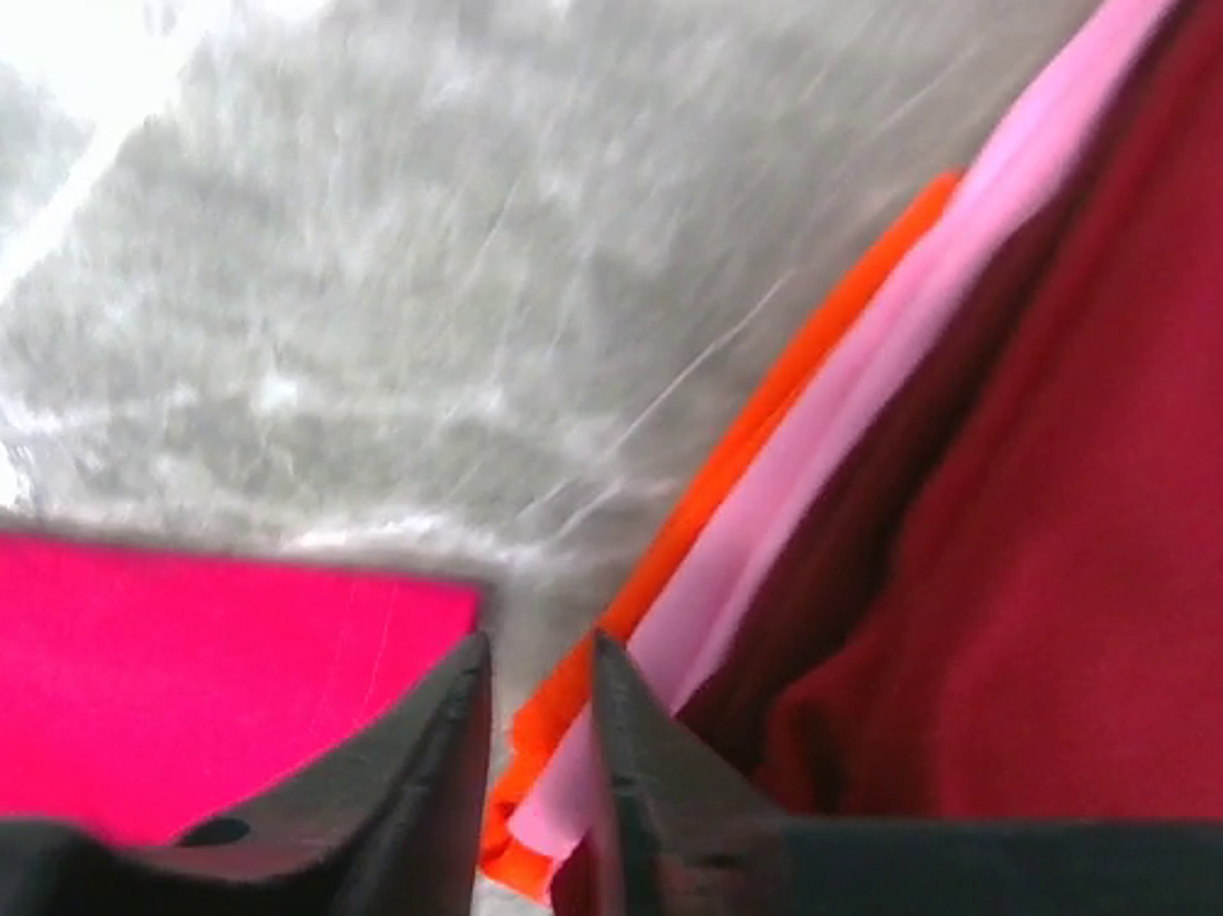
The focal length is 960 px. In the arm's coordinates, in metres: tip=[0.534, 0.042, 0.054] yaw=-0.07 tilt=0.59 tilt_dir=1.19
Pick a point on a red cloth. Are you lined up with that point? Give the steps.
Red cloth: pixel (118, 690)
Spot straight below the gripper: (512, 585)
Offset right in the picture ≈ -0.070 m
Offset up in the picture ≈ -0.013 m
Picture right, in the arm's axes = (cos(yaw), sin(yaw)) = (cos(-0.07), sin(-0.07)) = (0.998, -0.070)
Picture up, in the arm's axes = (-sin(yaw), cos(yaw)) = (0.070, 0.998)
Move = offset right × picture right + offset up × picture up = -0.070 × (0.998, -0.070) + (-0.013) × (0.070, 0.998) = (-0.071, -0.008) m
New position = tip + move = (0.534, 0.042) + (-0.071, -0.008) = (0.463, 0.034) m
Distance to move = √((-0.071)² + (-0.008)²) = 0.071 m
Lined up (within 0.02 m)? 0.071 ≥ 0.02, so no
